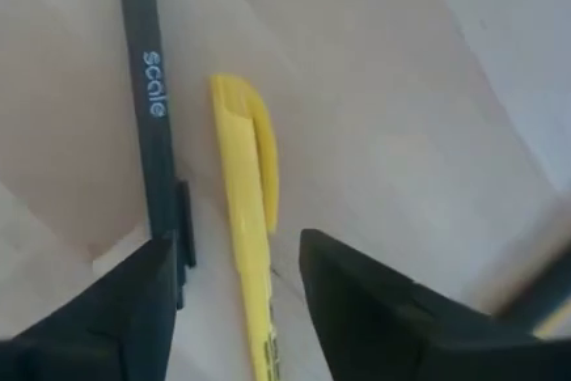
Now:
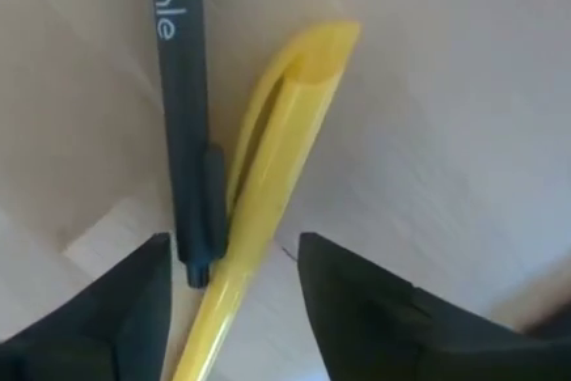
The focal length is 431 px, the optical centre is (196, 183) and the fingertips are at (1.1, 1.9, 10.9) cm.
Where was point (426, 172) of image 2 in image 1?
[369, 198]
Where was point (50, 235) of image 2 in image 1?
[84, 248]
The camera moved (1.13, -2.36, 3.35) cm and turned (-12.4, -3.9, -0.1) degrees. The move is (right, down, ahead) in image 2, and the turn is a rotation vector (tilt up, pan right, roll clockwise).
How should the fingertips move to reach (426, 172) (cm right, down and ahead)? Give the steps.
In image 1: (369, 198)
Lens distortion: small
Without the rotation = (369, 198) rotated by (12.4, 3.9, 0.1) degrees = (407, 103)
Parallax in y = 103 - 172 = -69 px
Pixels from centre = 103 - 183 = -80 px
Depth = (focal length * move down - pixels from centre * move ahead) / parallax = (431 * (-2.36) - (-80) * 3.35) / (-69) = (-1017.16 - (-268)) / (-69) = -749.16 / (-69) = 10.9 cm
Right of the camera = (x - centre x) * depth / focal length = (426 - 196) * 10.9 / 431 = 5.8 cm
Down from the camera = (y - centre y) * depth / focal length = (172 - 183) * 10.9 / 431 = -0.3 cm
From the fingertips = (right, down, depth) - fingertips = (5.8, -0.3, 10.9) - (1.1, 1.9, 10.9) = (4.7, -2.2, 0.0) cm
Between the fingers? no
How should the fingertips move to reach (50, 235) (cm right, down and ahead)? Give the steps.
In image 1: (84, 248)
Lens distortion: small
Without the rotation = (84, 248) rotated by (12.4, 3.9, 0.1) degrees = (116, 154)
Parallax in y = 154 - 235 = -81 px
Pixels from centre = 154 - 183 = -29 px
Depth = (focal length * move down - pixels from centre * move ahead) / parallax = (431 * (-2.36) - (-29) * 3.35) / (-81) = (-1017.16 - (-97.15)) / (-81) = -920.01 / (-81) = 11.4 cm
Right of the camera = (x - centre x) * depth / focal length = (50 - 196) * 11.4 / 431 = -3.9 cm
Down from the camera = (y - centre y) * depth / focal length = (235 - 183) * 11.4 / 431 = 1.4 cm
From the fingertips = (right, down, depth) - fingertips = (-3.9, 1.4, 11.4) - (1.1, 1.9, 10.9) = (-5.0, -0.5, 0.5) cm
Between the fingers? maybe
